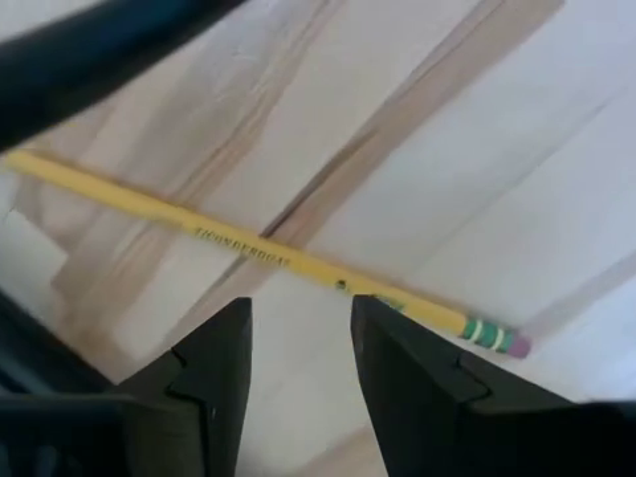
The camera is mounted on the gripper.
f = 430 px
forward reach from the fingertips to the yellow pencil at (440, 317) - 1 inch
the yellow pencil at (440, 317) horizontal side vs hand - right
